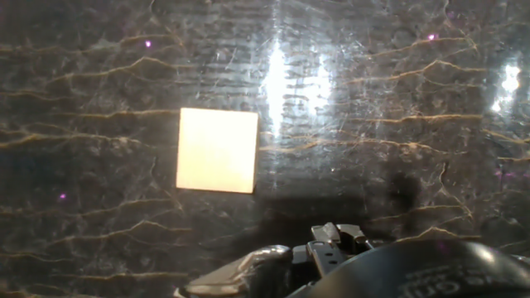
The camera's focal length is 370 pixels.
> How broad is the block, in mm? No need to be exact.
58 millimetres
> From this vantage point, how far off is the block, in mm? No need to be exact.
277 millimetres
